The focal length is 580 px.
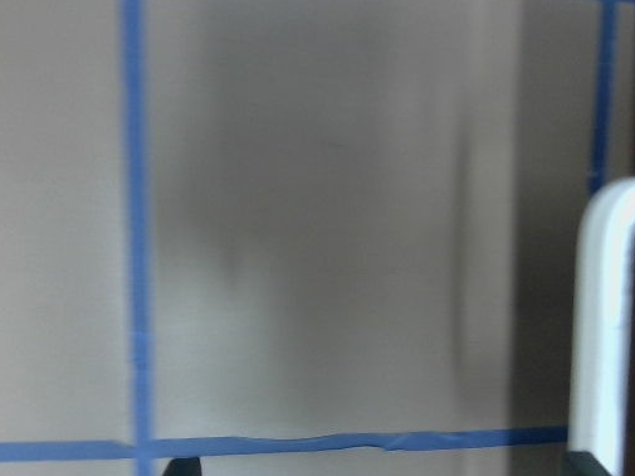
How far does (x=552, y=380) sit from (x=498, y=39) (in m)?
0.189

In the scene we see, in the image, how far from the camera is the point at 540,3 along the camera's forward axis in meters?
0.306

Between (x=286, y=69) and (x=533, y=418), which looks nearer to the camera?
(x=286, y=69)

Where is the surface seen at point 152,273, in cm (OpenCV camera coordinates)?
(-8.2, 1.8, 29.1)

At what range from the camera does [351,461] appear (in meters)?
0.314

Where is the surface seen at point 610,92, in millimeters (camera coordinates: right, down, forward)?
(159, -79, 315)

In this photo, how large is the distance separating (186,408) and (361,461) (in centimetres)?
9.9

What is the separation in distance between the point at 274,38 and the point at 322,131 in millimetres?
50

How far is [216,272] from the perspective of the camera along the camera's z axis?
0.969 ft

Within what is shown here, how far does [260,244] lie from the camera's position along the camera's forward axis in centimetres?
29.7

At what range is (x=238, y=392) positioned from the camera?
302 millimetres

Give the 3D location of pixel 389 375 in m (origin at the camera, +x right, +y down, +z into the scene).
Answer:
(0.039, 0.075, 0.313)

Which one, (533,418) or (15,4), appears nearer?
(15,4)

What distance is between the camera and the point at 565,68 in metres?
0.311

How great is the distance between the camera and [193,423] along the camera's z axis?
300mm

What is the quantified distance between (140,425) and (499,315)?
199mm

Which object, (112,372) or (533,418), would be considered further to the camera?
(533,418)

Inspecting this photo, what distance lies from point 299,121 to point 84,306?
5.52 inches

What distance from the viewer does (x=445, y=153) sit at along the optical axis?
306mm

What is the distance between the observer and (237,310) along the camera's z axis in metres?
0.298
